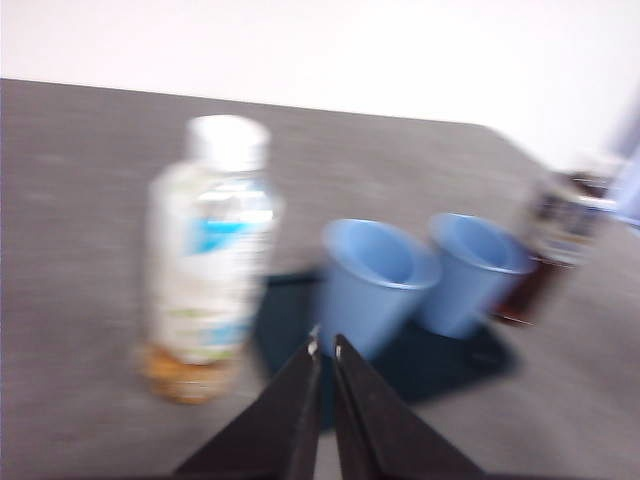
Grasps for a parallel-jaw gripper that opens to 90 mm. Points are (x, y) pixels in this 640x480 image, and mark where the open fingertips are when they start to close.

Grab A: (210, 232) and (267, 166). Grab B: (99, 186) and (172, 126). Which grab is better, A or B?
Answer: A

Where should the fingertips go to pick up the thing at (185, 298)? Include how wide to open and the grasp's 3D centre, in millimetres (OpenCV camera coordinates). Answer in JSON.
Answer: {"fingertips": [[158, 152], [281, 234]], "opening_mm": 84, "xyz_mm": [-57, -25, 233]}

